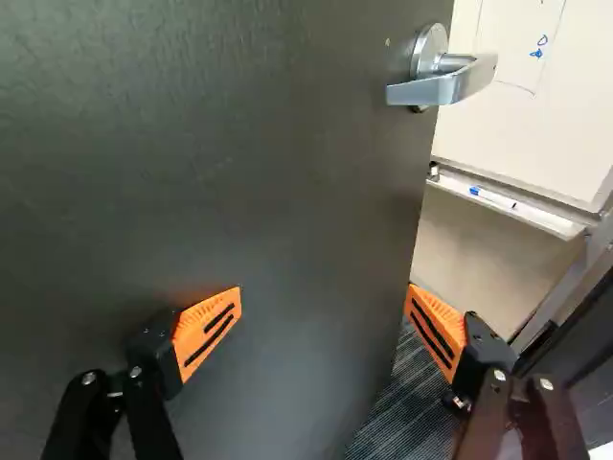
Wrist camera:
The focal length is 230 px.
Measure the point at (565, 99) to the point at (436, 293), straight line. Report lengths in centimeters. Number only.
87.1
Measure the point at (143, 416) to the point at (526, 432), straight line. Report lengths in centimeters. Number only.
16.0
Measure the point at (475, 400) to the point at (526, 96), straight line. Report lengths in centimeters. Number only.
67.6
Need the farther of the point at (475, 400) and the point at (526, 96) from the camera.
point at (526, 96)
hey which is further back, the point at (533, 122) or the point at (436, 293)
point at (436, 293)
